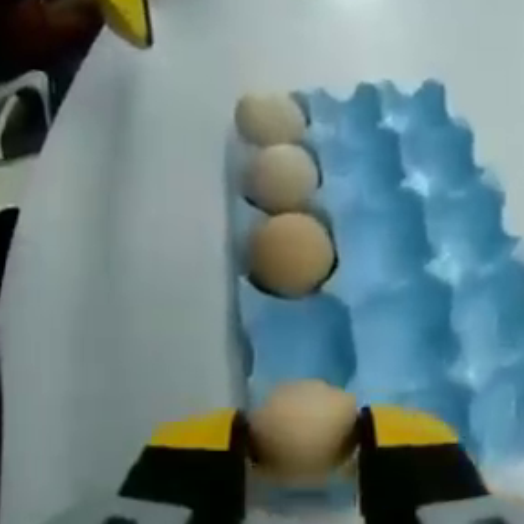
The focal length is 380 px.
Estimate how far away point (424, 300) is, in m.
0.17
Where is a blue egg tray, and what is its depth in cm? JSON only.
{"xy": [420, 322], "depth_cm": 16.9}
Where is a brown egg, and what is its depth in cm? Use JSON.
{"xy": [303, 428], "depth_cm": 9.8}
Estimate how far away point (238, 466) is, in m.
0.07
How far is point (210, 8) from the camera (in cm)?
40.3
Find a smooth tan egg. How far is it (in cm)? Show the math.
Location: (283, 172)
Edges: (245, 178), (318, 178)
Size in pixels = 318 - 245 = 73 px
Physical size ≈ 3.8 cm
Distance = focal length · physical size / size in pixels = 380 · 3.8 / 73 = 19.8 cm
